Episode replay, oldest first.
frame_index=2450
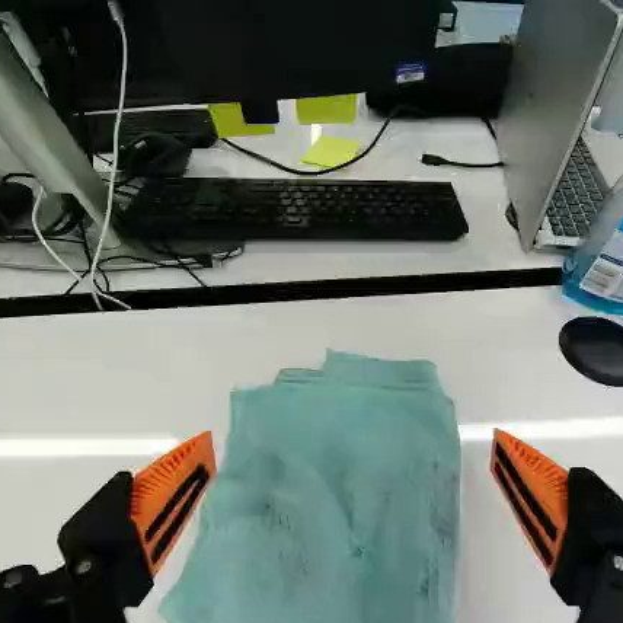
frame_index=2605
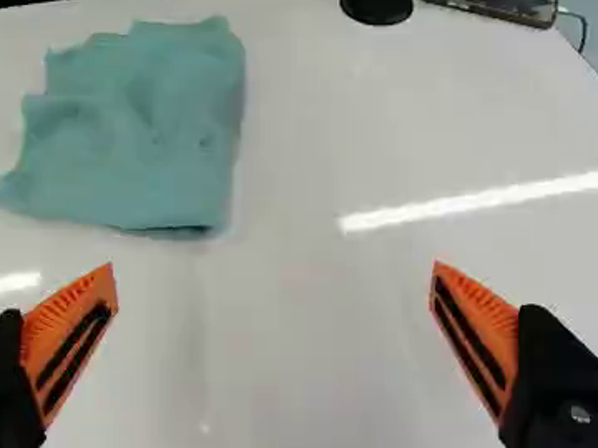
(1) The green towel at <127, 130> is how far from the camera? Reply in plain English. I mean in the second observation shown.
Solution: It's about 0.354 metres away.
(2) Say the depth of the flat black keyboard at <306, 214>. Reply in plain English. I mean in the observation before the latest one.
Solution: The camera is 0.445 metres from the flat black keyboard at <306, 214>.
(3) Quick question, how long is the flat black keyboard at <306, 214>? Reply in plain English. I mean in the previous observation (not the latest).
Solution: 0.433 metres end to end.
